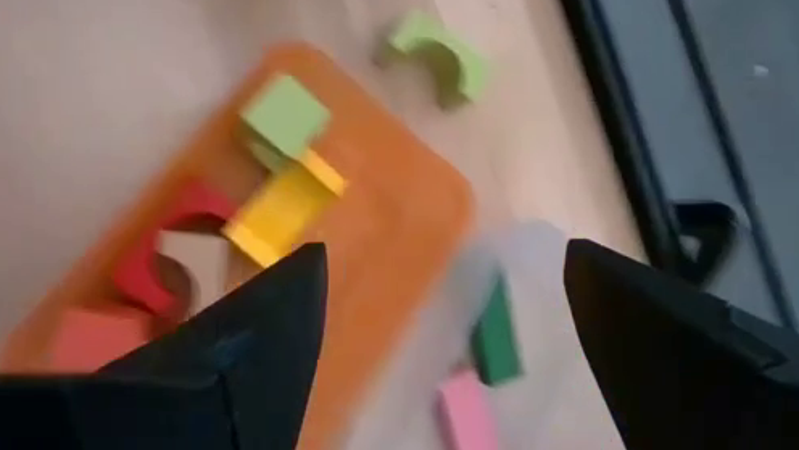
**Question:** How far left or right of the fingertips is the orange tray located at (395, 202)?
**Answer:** Roughly 1.1 cm left for the orange tray located at (395, 202).

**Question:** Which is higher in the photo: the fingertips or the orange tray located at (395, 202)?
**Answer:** In the photo, the orange tray located at (395, 202) appears higher than the fingertips.

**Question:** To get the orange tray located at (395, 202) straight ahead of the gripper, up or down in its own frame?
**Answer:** For pointing at the orange tray located at (395, 202), the required vertical shift in the end effector's frame is down.

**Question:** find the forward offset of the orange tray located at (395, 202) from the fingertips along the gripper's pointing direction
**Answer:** The orange tray located at (395, 202): 20.0 cm.

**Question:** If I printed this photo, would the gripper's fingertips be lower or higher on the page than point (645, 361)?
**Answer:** The gripper's fingertips are higher in the photo.

